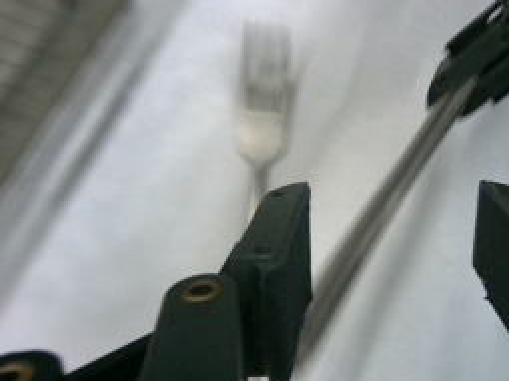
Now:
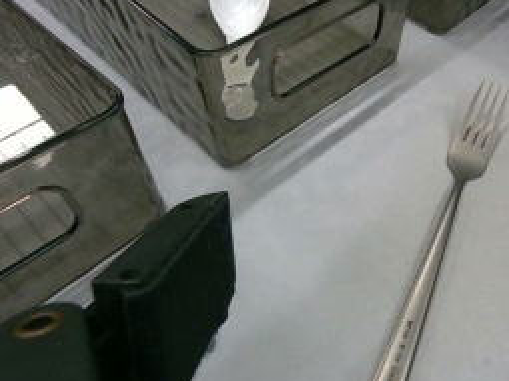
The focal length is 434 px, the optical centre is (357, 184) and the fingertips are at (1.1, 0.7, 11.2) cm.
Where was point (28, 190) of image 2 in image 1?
out of view
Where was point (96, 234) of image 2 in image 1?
out of view
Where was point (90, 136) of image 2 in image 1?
out of view
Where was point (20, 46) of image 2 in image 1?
out of view
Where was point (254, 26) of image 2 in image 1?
out of view
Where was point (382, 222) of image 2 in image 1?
[180, 263]
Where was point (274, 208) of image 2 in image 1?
[31, 304]
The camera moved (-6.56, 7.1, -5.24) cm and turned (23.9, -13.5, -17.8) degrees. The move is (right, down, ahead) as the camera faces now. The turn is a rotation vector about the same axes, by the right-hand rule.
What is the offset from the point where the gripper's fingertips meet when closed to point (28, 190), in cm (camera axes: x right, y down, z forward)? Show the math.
Match in image 1: out of view, so can't triangulate
Depth by eye ≈ 14.4 cm
Right of the camera = (x − centre x) × depth ÷ focal length = (28 − 357) × 14.4 ÷ 434 = -10.9 cm
Down from the camera = (y − centre y) × depth ÷ focal length = (190 − 184) × 14.4 ÷ 434 = 0.2 cm
Offset = (right, down, depth) − fingertips = (-10.9, 0.2, 14.4) − (1.1, 0.7, 11.2) = (-12.0, -0.5, 3.2) cm
Between the fingers? no
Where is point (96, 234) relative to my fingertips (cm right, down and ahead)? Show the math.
Match in image 1: out of view, so can't triangulate
Depth by eye ≈ 18.2 cm
Right of the camera = (x − centre x) × depth ÷ focal length = (96 − 357) × 18.2 ÷ 434 = -10.9 cm
Down from the camera = (y − centre y) × depth ÷ focal length = (234 − 184) × 18.2 ÷ 434 = 2.1 cm
Offset = (right, down, depth) − fingertips = (-10.9, 2.1, 18.2) − (1.1, 0.7, 11.2) = (-12.0, 1.4, 7.0) cm
Between the fingers? no
